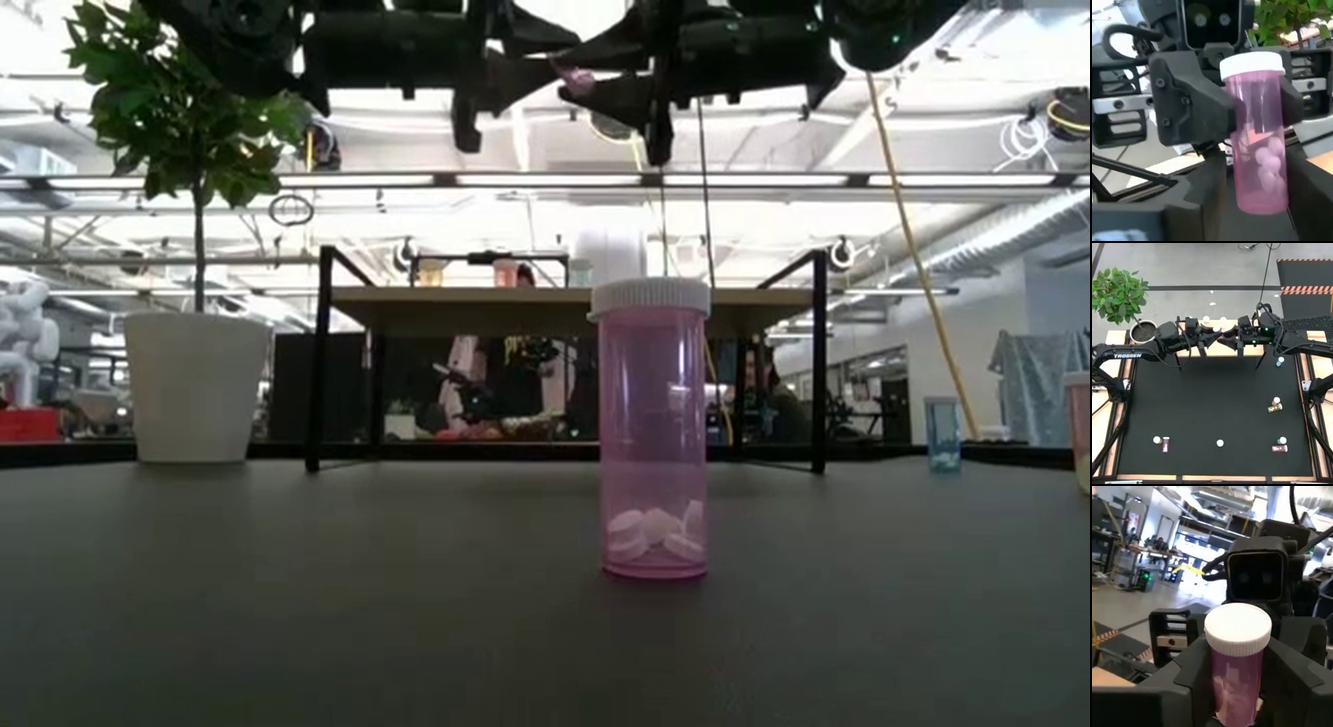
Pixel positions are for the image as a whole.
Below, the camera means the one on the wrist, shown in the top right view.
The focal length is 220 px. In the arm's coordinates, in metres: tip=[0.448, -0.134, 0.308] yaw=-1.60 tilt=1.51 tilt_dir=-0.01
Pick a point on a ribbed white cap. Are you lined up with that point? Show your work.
Ribbed white cap: pixel (1251, 64)
Where the gripper would land, going straight down: (1252, 158)
Gap right in the image ≈ 0.014 m
Gap up in the image ≈ -0.004 m
Image right, in the arm's axes = (cos(yaw), sin(yaw)) = (cos(-1.60), sin(-1.60)) = (-0.029, -1.000)
Image up, in the arm's axes = (-sin(yaw), cos(yaw)) = (1.000, -0.029)
Move = gap right * image right + gap up * image up = 0.014 * (-0.029, -1.000) + (-0.004) * (1.000, -0.029) = (-0.004, -0.014) m
Goal = tip + move = (0.448, -0.134) + (-0.004, -0.014) = (0.444, -0.148) m
Distance to move = sqrt((-0.004)^2 + (-0.014)^2) = 0.015 m
Lined up (within 0.02 m)? 0.015 < 0.02, so yes
